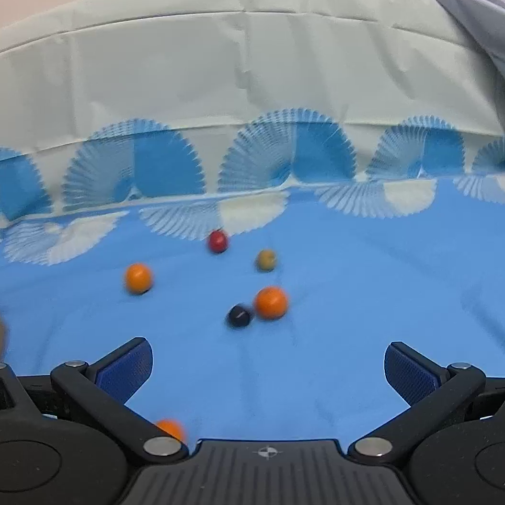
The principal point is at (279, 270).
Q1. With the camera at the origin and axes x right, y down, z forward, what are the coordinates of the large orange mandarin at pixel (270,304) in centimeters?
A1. (0.3, 5.1, 39.4)

